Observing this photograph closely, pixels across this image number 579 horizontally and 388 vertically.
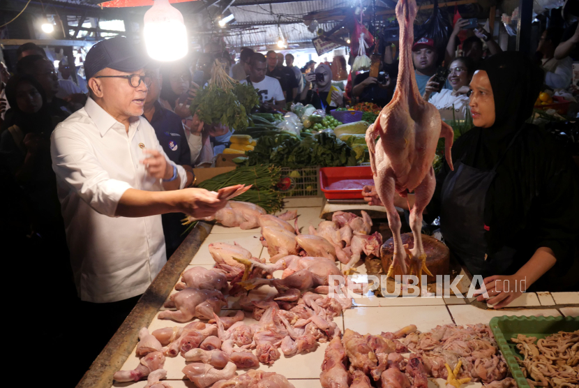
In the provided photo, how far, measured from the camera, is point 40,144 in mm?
4078

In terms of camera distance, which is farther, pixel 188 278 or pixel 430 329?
pixel 188 278

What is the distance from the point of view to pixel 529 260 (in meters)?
2.52

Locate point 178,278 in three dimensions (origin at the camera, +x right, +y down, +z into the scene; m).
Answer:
(-0.83, 0.63, 2.92)

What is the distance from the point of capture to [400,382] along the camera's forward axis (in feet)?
5.90

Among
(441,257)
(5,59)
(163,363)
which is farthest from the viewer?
(5,59)

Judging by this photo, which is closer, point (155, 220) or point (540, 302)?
point (540, 302)

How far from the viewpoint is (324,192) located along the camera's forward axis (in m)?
3.70

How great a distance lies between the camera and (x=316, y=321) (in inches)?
89.3

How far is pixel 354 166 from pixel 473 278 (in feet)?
5.96

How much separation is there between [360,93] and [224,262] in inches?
242

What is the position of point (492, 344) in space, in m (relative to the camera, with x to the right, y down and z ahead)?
(1.07, 0.79, 2.04)

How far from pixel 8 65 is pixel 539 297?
35.3 feet

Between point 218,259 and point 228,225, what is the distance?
83cm

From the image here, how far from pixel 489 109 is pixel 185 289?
2269 mm

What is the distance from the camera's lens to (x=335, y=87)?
10.0 meters

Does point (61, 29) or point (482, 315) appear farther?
point (61, 29)

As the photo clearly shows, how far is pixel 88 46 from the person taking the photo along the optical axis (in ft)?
38.5

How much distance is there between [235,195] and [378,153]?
698 millimetres

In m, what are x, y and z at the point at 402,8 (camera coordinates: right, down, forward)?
(0.38, -0.63, 1.32)

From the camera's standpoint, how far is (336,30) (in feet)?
31.5

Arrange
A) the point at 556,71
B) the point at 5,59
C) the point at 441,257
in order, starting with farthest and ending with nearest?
the point at 5,59, the point at 556,71, the point at 441,257

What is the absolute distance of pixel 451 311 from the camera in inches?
94.3
